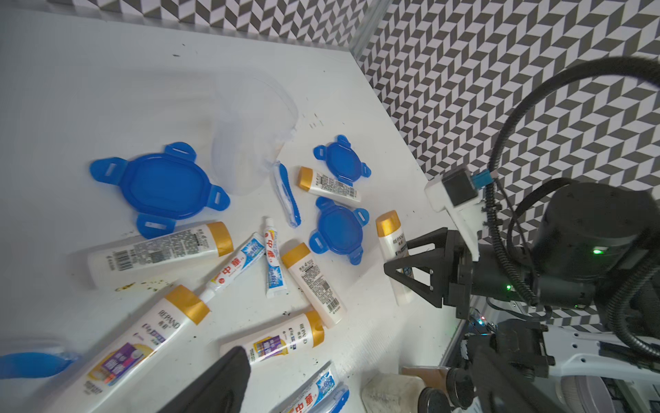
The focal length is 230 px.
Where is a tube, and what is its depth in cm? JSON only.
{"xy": [299, 263], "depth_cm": 33.4}
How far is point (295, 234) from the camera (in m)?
0.37
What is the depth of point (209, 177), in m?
0.32
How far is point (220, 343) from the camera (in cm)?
26.5
